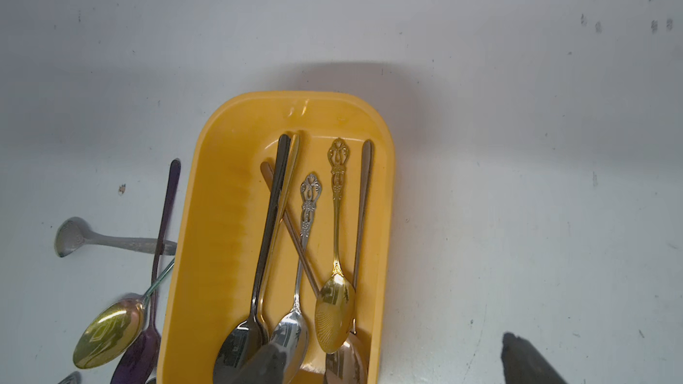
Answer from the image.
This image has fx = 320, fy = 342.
Q: Along the approach direction, how far is the plain silver spoon at (75,235) past the fingertips? Tell me briefly.
A: Something like 21.7 cm.
Q: How much lateral travel brings the tool tip in line with the plain silver spoon at (75,235)? Tell me briefly.
A: Maybe 31.8 cm left.
